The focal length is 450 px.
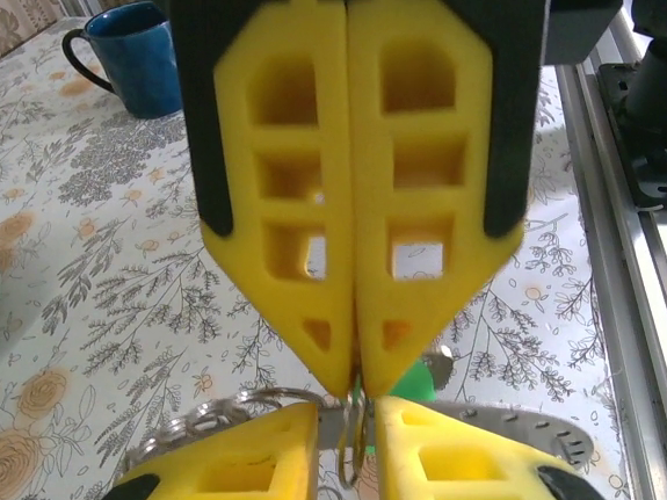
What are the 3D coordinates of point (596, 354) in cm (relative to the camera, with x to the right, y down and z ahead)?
(14.5, 5.7, 24.4)

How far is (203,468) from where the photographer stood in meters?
0.068

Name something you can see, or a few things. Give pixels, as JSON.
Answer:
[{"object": "wide flat grey keyring", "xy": [520, 427]}]

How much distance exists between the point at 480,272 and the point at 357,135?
0.028m

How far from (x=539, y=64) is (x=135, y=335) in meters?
0.283

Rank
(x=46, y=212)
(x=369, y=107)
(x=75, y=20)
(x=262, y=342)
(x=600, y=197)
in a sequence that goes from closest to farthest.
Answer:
(x=369, y=107), (x=262, y=342), (x=600, y=197), (x=46, y=212), (x=75, y=20)

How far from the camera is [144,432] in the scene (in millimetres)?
241

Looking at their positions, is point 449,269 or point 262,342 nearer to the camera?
point 449,269

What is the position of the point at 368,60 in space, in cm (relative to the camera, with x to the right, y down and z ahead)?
(0.5, -2.6, 6.3)

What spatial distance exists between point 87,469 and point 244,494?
220 mm

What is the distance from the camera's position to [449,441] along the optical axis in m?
0.072

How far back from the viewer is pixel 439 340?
0.250 m

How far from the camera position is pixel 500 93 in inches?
2.40

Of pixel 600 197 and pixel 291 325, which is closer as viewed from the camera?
pixel 291 325

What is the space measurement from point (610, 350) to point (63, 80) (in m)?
0.630

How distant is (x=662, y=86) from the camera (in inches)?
12.83

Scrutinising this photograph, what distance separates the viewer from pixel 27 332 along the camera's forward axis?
295 millimetres

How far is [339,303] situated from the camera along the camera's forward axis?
7.3cm
